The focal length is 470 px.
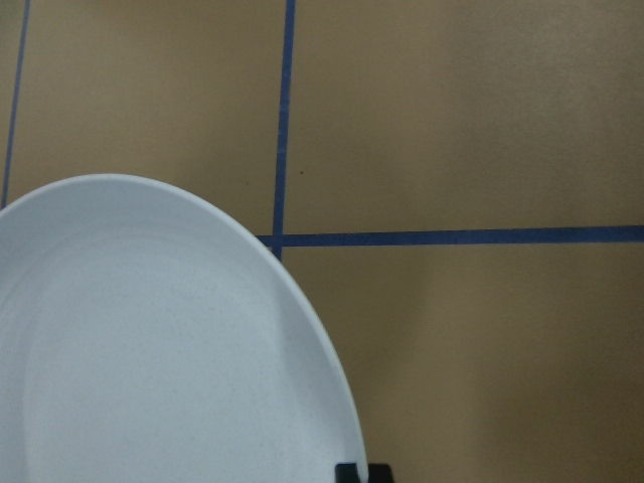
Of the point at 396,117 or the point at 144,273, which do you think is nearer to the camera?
the point at 144,273

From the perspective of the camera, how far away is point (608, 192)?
0.967 feet

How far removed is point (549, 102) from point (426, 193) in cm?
10.2

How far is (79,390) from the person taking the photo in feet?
0.68

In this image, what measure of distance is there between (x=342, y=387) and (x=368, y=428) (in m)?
0.20

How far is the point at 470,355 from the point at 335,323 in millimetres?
103

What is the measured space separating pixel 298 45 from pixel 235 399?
1.069ft

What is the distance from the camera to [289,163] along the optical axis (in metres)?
0.40

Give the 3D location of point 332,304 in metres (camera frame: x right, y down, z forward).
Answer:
(0.007, 0.051, 0.366)

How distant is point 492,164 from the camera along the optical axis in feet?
1.07

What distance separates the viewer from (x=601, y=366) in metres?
0.28

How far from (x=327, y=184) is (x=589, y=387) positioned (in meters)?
0.23

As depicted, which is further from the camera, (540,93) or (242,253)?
(540,93)

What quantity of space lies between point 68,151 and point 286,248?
0.31 metres

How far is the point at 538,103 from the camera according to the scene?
319mm

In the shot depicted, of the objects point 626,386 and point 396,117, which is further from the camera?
point 396,117

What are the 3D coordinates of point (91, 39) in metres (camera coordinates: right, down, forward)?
(-0.269, -0.232, 0.538)

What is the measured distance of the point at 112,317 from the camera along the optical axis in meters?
0.20

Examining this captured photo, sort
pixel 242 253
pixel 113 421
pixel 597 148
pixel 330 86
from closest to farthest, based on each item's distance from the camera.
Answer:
pixel 242 253 → pixel 113 421 → pixel 597 148 → pixel 330 86

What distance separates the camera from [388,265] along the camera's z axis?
0.35 metres

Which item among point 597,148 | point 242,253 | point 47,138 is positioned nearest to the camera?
point 242,253

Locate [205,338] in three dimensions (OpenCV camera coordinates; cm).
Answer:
(-4.8, 4.0, 18.9)

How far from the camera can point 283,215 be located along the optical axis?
15.60 inches
